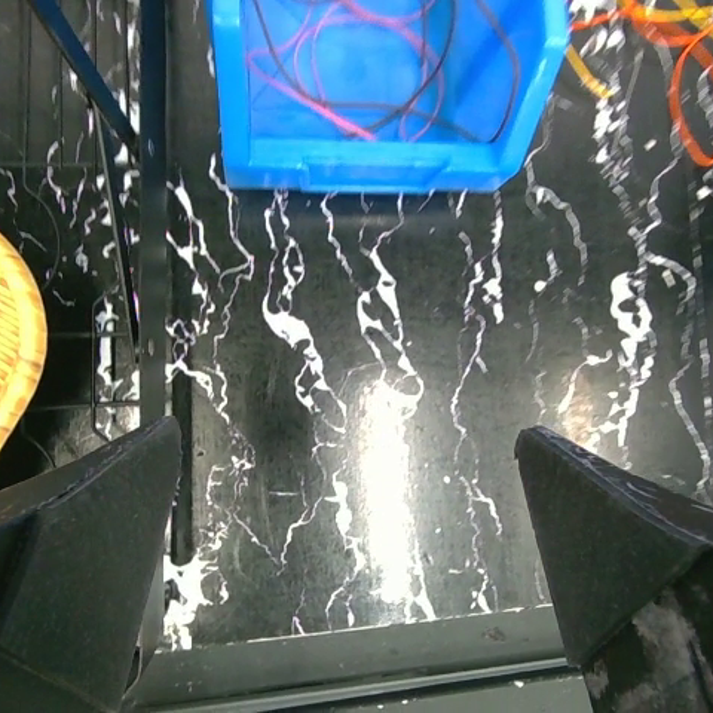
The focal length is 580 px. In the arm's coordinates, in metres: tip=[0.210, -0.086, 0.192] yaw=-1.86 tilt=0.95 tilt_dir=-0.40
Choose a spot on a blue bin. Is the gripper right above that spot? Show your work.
Blue bin: pixel (343, 60)
Going straight down, the gripper lands at: (302, 418)
Gap right in the picture ≈ 0.018 m
Gap up in the picture ≈ 0.213 m
Picture right, in the arm's axes = (cos(yaw), sin(yaw)) = (cos(-1.86), sin(-1.86)) = (-0.285, -0.958)
Picture up, in the arm's axes = (-sin(yaw), cos(yaw)) = (0.958, -0.285)
Move = gap right × picture right + gap up × picture up = 0.018 × (-0.285, -0.958) + 0.213 × (0.958, -0.285) = (0.199, -0.078) m
Target = tip + move = (0.210, -0.086) + (0.199, -0.078) = (0.409, -0.164) m
Length of the move = √(0.199² + (-0.078)²) = 0.214 m
Lined up (within 0.02 m)? 0.214 ≥ 0.02, so no
